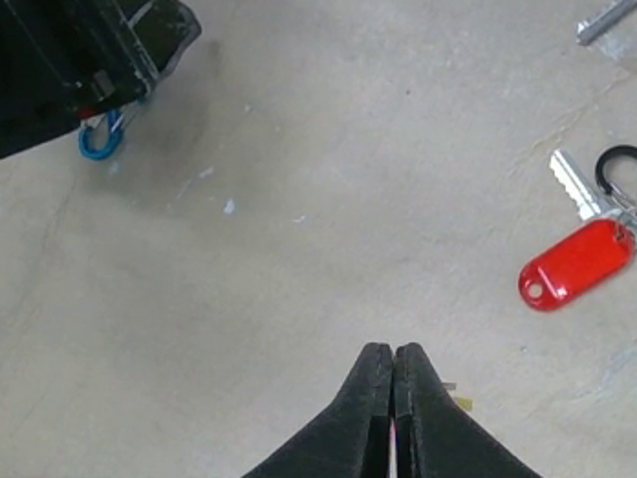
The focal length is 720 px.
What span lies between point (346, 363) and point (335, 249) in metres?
0.051

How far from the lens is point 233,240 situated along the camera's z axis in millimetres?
346

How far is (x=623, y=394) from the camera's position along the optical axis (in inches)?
10.45

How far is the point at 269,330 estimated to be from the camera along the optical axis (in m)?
0.331

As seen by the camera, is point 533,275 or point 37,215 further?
point 37,215

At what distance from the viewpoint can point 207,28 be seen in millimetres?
370

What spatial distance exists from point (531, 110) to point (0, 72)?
204mm

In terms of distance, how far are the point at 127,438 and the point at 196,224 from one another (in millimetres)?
108

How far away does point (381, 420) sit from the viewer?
0.324ft

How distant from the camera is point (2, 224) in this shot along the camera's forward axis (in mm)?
404

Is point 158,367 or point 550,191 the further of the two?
point 158,367

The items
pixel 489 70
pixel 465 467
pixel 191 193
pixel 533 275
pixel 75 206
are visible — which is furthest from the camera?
pixel 75 206

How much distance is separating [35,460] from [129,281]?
10.4 cm

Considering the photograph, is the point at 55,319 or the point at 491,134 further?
the point at 55,319

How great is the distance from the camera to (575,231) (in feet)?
0.926

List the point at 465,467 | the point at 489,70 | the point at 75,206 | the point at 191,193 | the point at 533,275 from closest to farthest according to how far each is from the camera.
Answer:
the point at 465,467 → the point at 533,275 → the point at 489,70 → the point at 191,193 → the point at 75,206

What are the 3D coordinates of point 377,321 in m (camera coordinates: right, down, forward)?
(0.026, 0.036, 0.311)

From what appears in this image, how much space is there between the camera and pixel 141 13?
312 millimetres

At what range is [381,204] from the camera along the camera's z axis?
12.54 inches

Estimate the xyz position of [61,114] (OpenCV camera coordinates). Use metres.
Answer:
(-0.097, -0.047, 0.288)

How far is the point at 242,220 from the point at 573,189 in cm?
15.2

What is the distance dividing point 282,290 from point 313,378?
0.043 metres

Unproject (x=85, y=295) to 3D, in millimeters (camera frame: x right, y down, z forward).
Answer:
(-116, 29, 375)
